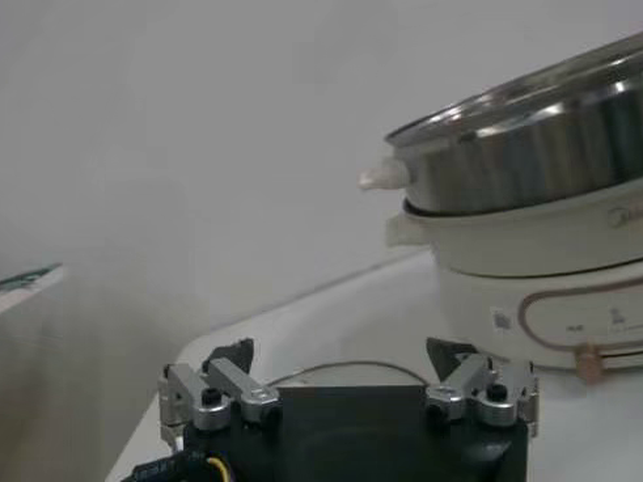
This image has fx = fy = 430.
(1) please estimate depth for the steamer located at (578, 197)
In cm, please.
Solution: 28.5 cm.
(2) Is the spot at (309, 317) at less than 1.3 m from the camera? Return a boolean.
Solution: True
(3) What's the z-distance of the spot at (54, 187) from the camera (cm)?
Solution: 72.0 cm.
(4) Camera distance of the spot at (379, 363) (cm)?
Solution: 46.4 cm.
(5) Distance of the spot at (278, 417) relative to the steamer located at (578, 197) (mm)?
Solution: 243 mm.
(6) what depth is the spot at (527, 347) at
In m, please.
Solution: 0.350 m.
